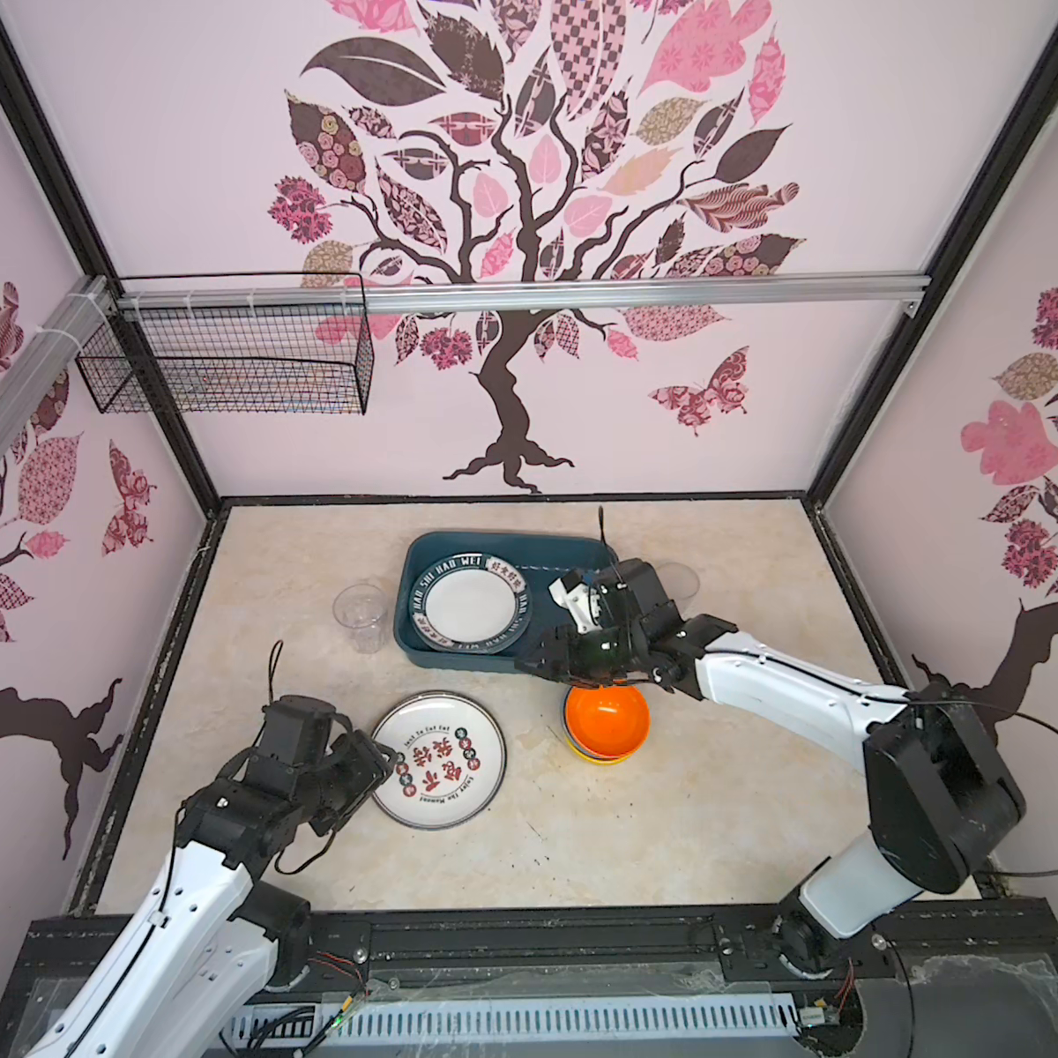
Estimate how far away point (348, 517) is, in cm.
122.8
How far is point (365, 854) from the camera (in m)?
0.843
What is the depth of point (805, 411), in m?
1.158
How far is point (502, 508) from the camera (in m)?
1.243
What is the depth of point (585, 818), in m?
0.867
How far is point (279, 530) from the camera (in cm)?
120.2
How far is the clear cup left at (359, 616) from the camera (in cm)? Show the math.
Edge pixels: (359, 582), (359, 651)
Actual span ≈ 11.2 cm
Span in the image = 651 - 582 = 69 px
Focal length ≈ 640 px
Depth = focal length × actual span / span in the image = 640 × 11.2 / 69 = 103.9 cm
